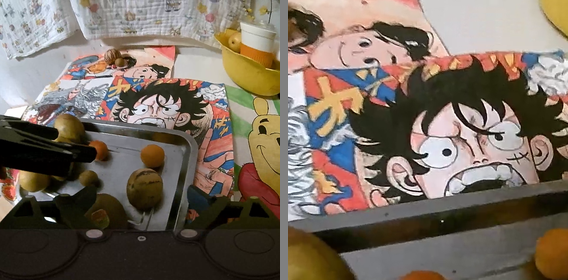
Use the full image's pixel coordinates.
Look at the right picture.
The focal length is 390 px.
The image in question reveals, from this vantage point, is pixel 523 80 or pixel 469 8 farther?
pixel 469 8

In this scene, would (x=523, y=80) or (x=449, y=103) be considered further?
(x=523, y=80)

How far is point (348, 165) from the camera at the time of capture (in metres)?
0.279

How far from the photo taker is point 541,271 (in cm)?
22.6

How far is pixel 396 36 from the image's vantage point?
0.394m

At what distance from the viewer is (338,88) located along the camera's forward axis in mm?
327

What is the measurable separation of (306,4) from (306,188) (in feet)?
0.824

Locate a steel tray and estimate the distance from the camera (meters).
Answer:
(469, 209), 0.253 meters

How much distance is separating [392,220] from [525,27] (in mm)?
302

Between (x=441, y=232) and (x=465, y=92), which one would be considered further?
(x=465, y=92)

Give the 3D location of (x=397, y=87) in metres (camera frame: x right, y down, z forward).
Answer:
(-0.027, -0.046, 0.338)

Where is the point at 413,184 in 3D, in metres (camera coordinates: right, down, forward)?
(-0.011, 0.032, 0.277)

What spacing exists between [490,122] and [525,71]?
0.086 metres

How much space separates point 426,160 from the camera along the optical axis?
29.1cm

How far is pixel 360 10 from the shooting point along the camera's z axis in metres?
0.420

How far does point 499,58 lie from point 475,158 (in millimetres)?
129

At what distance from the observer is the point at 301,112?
30.4cm

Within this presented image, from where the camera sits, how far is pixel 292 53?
0.365 meters
